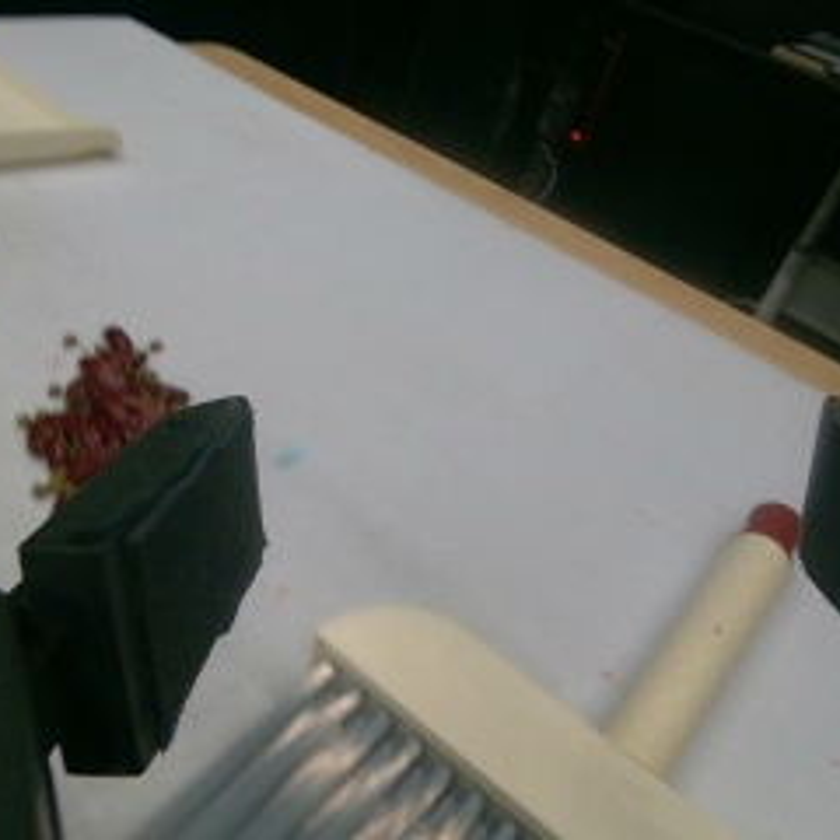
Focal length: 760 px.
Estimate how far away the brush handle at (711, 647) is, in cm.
24.2
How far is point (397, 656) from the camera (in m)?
0.209
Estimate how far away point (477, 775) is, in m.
0.186
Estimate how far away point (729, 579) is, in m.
0.276
